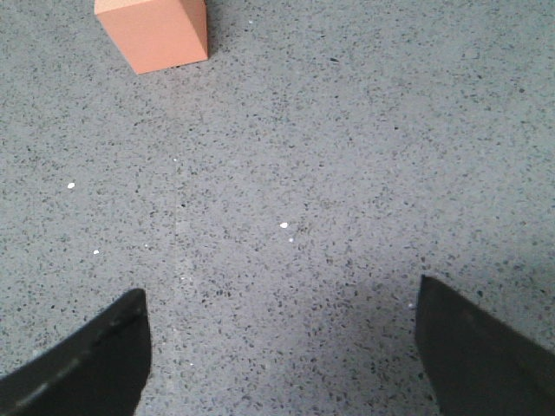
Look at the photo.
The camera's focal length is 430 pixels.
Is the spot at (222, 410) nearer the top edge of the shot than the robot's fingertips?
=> no
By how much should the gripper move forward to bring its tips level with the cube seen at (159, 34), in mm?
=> around 233 mm
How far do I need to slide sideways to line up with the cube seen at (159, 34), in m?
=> 0.09 m left
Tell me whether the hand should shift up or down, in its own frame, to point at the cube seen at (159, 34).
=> up
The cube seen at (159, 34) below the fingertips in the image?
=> no
